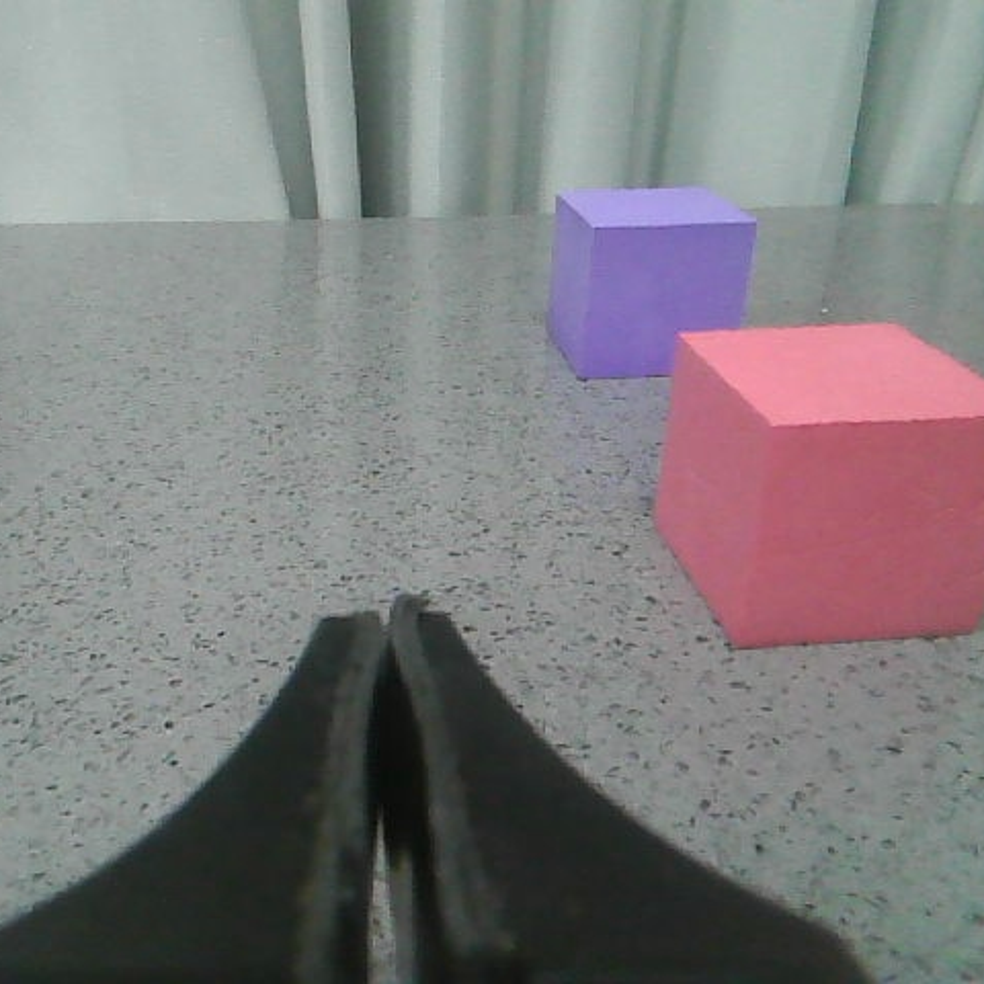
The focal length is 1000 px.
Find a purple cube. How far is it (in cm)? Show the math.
Location: (650, 275)
Endpoints: (550, 282), (749, 282)
Size in pixels = 749 - 550 = 199 px
Physical size ≈ 8.0 cm
Depth = focal length · physical size / size in pixels = 1000 · 8.0 / 199 = 40.2 cm
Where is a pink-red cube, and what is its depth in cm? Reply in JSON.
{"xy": [837, 478], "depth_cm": 22.2}
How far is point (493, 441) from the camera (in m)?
0.34
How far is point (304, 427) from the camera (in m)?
0.35
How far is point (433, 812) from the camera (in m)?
0.07
